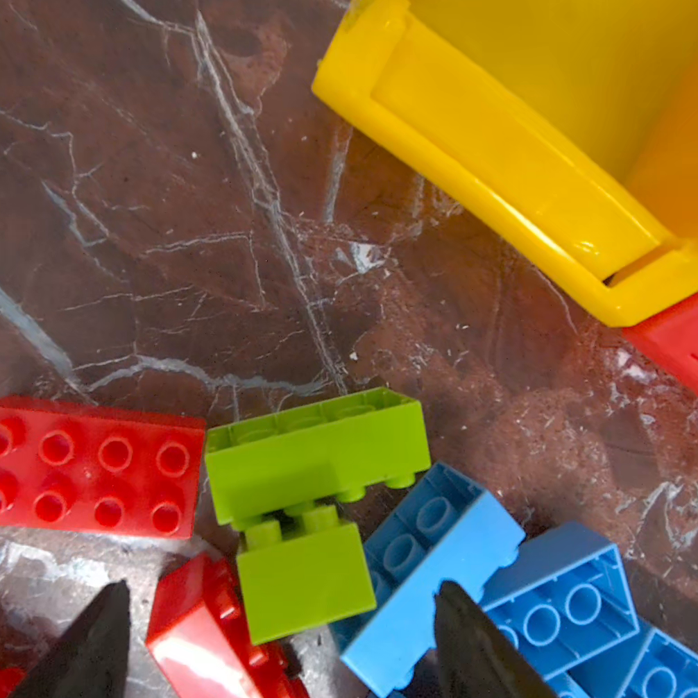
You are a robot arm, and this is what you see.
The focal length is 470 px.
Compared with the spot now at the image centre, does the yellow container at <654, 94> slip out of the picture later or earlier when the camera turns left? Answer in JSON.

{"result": "earlier"}

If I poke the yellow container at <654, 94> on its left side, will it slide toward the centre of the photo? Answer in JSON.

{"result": "no"}

